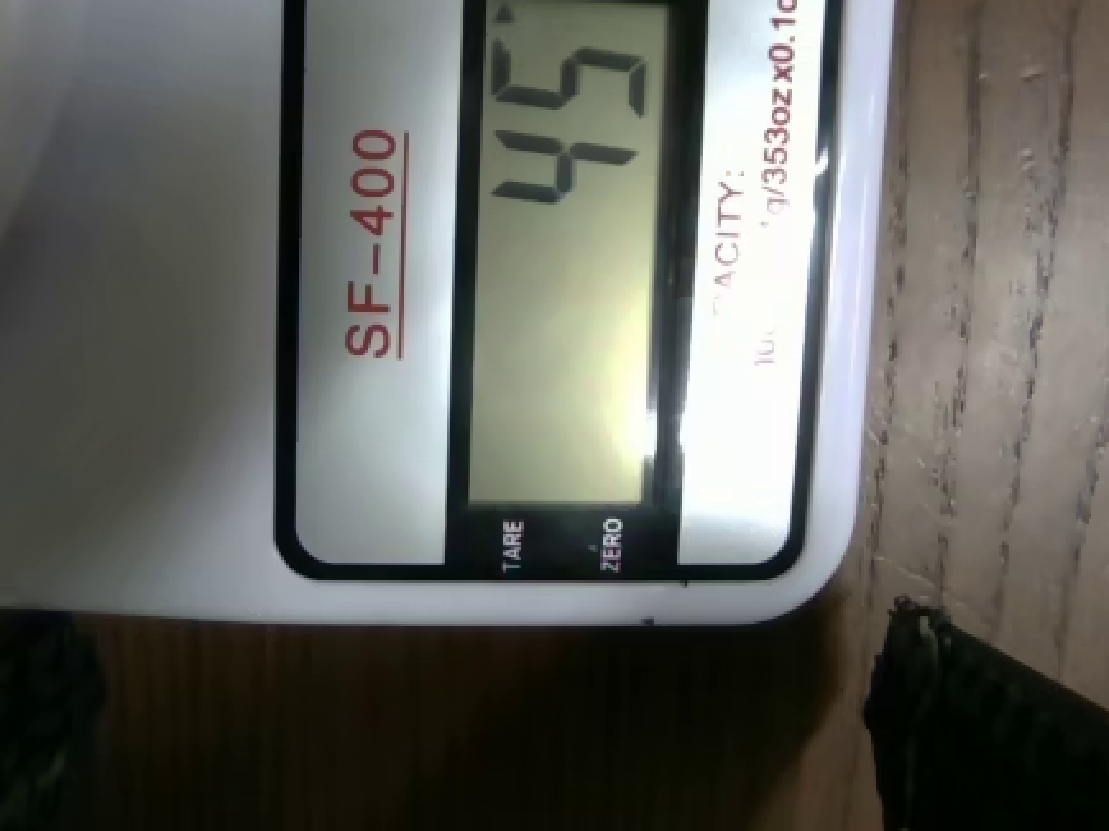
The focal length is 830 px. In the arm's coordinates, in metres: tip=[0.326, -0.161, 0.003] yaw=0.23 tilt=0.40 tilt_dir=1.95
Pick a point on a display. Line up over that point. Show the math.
Display: pixel (568, 246)
Where the gripper would land: (486, 635)
Gap right in the picture ≈ 0.009 m
Gap up in the picture ≈ 0.047 m
Picture right, in the arm's axes = (cos(yaw), sin(yaw)) = (cos(0.23), sin(0.23)) = (0.974, 0.228)
Picture up, in the arm's axes = (-sin(yaw), cos(yaw)) = (-0.228, 0.974)
Move = gap right × picture right + gap up × picture up = 0.009 × (0.974, 0.228) + 0.047 × (-0.228, 0.974) = (-0.002, 0.048) m
Goal = tip + move = (0.326, -0.161) + (-0.002, 0.048) = (0.324, -0.113) m
Distance to move = √((-0.002)² + 0.048²) = 0.048 m
Lined up to begin with (within 0.02 m)? 0.048 ≥ 0.02, so no
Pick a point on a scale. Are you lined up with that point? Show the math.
Scale: pixel (131, 218)
Where the gripper would land: (486, 635)
Gap right in the picture ≈ -0.036 m
Gap up in the picture ≈ 0.049 m
Picture right, in the arm's axes = (cos(yaw), sin(yaw)) = (cos(0.23), sin(0.23)) = (0.974, 0.228)
Picture up, in the arm's axes = (-sin(yaw), cos(yaw)) = (-0.228, 0.974)
Move = gap right × picture right + gap up × picture up = -0.036 × (0.974, 0.228) + 0.049 × (-0.228, 0.974) = (-0.046, 0.040) m
Goal = tip + move = (0.326, -0.161) + (-0.046, 0.040) = (0.280, -0.121) m
Distance to move = √((-0.046)² + 0.040²) = 0.061 m
Lined up (within 0.02 m)? 0.061 ≥ 0.02, so no
